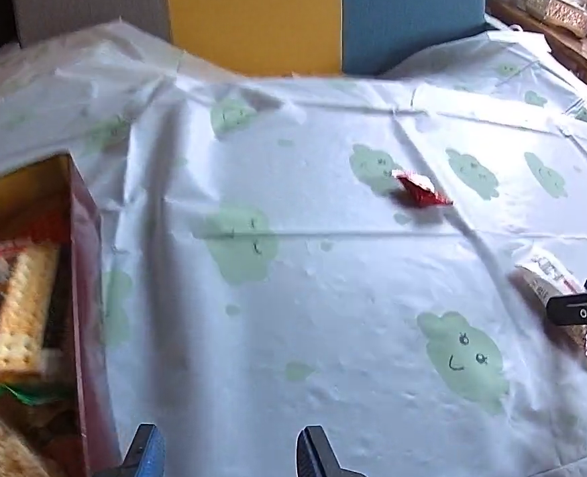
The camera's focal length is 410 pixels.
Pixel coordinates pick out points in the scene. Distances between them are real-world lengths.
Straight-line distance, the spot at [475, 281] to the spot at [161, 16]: 851 mm.
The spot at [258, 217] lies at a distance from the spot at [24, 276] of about 145 mm.
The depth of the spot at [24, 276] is 179 mm.
